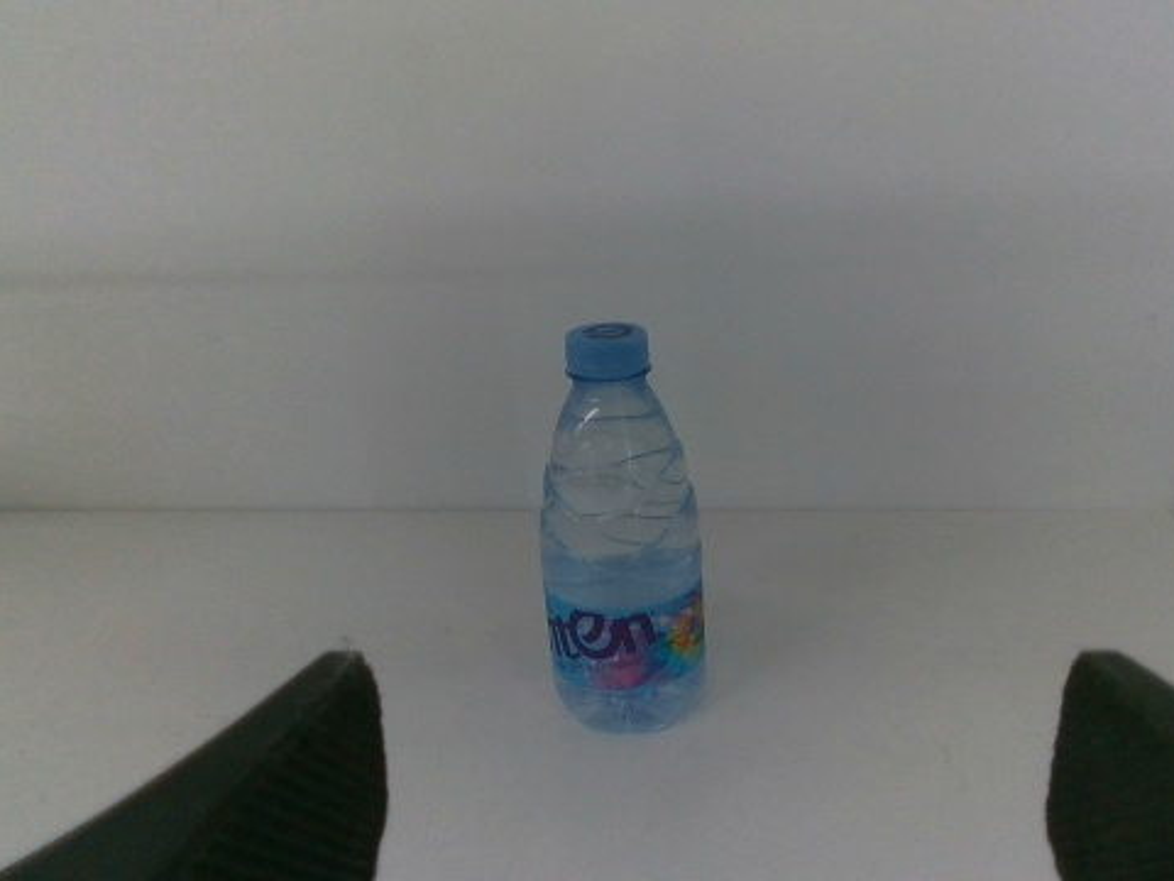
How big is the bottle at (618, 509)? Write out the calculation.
True size: about 16.5 cm
Edges: (612, 323), (627, 729)
Size in pixels = sqrt((627 - 612)^2 + (729 - 323)^2) = 406 px
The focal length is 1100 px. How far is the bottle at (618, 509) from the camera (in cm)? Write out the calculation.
Depth = focal length * true size / size in pixels = 1100 * 16.5 / 406 = 44.7 cm
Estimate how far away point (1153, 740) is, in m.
0.097
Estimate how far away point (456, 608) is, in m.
0.564
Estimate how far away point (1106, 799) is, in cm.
10.6
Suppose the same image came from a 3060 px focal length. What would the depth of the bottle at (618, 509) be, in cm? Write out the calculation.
Depth = focal length * true size / size in pixels = 3060 * 16.5 / 406 = 124.4 cm
